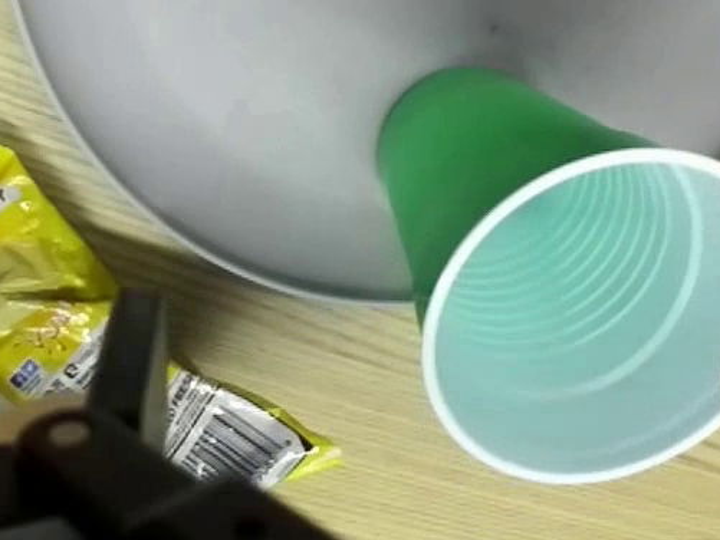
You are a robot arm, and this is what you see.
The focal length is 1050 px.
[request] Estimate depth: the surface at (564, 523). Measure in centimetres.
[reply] 45.1cm, roughly.
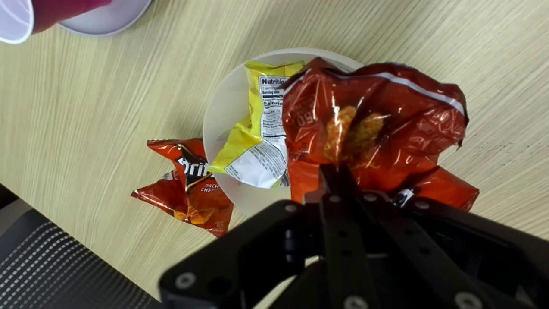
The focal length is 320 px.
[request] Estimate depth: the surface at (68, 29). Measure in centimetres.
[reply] 43.3cm, roughly.
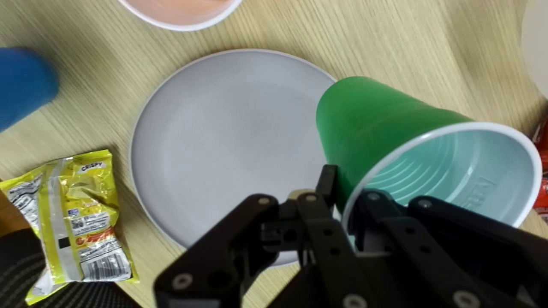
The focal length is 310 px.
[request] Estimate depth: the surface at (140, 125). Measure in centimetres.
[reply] 32.5cm, roughly.
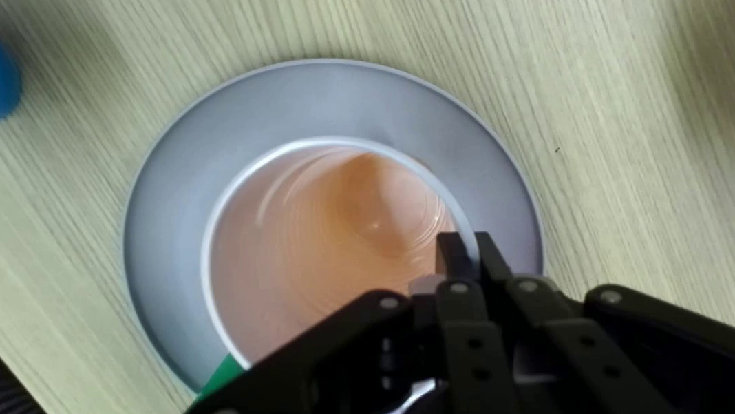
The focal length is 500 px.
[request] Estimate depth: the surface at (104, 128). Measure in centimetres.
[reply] 31.0cm, roughly.
